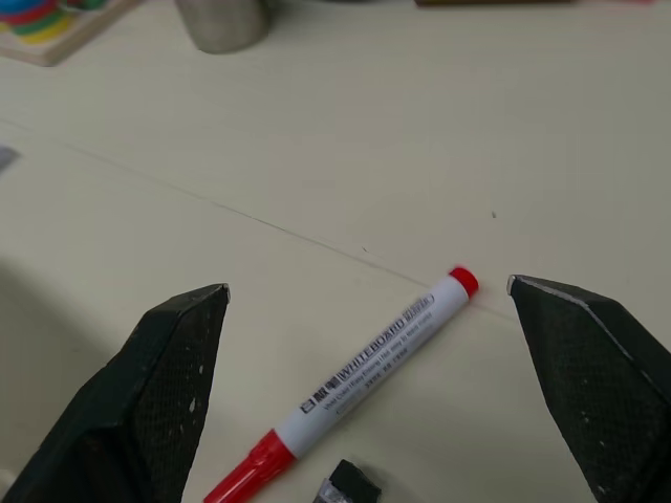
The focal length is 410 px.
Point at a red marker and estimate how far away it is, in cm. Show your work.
Location: (367, 377)
Opposite edges: (330, 379), (353, 404)
Size in the image = sqrt((353 - 330)^2 + (404 - 379)^2) = 34 px
Real size: about 1.4 cm
Depth = focal length * real size / size in the image = 410 * 1.4 / 34 = 16.9 cm
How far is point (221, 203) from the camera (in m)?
0.25
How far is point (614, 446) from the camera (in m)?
0.07
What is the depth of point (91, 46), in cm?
41.9
